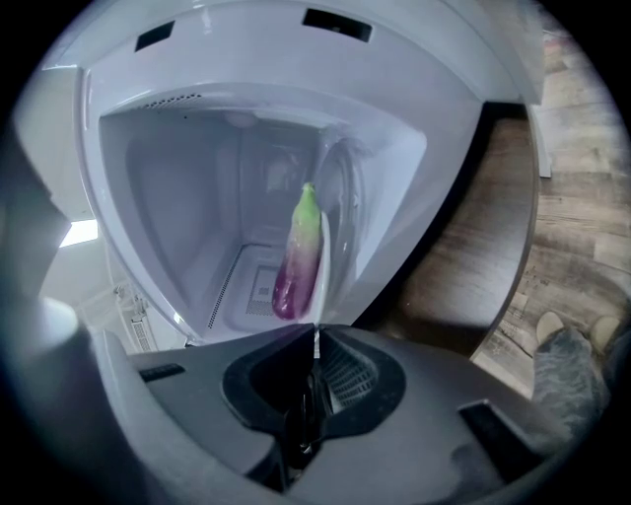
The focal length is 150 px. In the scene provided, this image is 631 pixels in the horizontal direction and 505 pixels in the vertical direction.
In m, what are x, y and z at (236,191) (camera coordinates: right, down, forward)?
(-0.170, -0.122, 0.282)

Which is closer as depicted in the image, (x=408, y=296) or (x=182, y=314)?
(x=408, y=296)

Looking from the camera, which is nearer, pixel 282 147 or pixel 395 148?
pixel 395 148

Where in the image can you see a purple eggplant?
(295,257)

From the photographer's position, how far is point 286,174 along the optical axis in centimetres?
29.1

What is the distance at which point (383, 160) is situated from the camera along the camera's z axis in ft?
0.275

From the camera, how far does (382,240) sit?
85mm

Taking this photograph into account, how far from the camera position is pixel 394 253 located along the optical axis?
0.093 m

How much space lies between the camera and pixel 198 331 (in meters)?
0.172

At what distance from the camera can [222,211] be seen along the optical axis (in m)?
0.253

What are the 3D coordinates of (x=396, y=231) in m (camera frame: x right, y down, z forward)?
(0.047, -0.011, 0.081)

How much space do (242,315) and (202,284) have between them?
0.090m

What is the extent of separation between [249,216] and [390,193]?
331mm

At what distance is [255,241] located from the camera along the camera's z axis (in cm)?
37.9

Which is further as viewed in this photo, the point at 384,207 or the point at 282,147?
the point at 282,147

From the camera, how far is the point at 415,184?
6.4cm

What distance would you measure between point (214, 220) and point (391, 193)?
0.879ft

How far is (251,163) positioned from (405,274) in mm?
317
